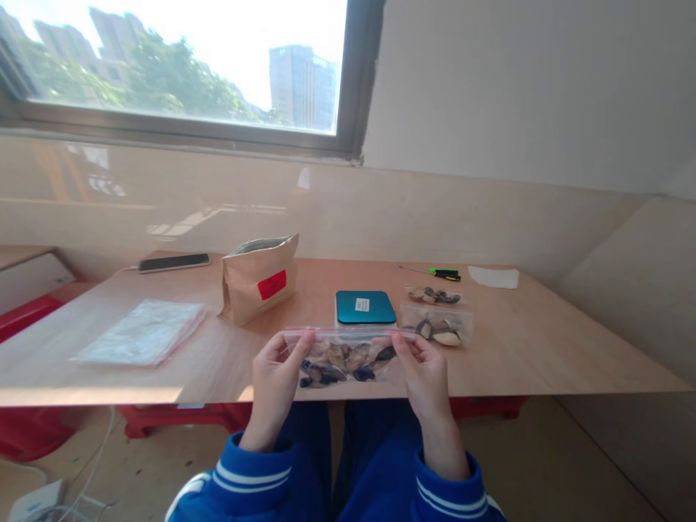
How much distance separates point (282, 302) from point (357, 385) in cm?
29.1

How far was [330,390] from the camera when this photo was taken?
1.176ft

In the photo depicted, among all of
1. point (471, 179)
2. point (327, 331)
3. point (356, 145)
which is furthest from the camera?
point (471, 179)

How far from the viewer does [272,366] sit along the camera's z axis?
0.255 metres

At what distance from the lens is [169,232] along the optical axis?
239.3cm

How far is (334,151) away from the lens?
57.5cm

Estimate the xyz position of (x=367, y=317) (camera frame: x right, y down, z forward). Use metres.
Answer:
(0.041, 0.162, 0.492)

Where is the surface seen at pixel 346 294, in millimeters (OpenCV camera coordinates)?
(-5, 109, 563)

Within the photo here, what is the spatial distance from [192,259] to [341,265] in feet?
1.428

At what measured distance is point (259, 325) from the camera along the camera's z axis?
0.481m

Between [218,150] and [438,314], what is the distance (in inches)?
28.73

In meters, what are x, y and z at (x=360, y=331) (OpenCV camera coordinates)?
(0.016, 0.125, 0.304)

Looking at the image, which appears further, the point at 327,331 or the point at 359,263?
the point at 359,263

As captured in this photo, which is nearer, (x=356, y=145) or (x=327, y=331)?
(x=327, y=331)

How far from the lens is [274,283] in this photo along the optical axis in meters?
0.465

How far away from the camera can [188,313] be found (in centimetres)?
48.2

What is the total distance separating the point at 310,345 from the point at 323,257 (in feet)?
1.733

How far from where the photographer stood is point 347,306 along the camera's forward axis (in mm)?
520

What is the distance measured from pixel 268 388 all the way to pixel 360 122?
2.220 ft

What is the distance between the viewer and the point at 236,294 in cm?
43.7

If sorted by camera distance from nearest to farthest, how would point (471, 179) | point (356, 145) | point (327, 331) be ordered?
point (327, 331) < point (356, 145) < point (471, 179)

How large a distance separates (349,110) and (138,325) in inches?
28.72
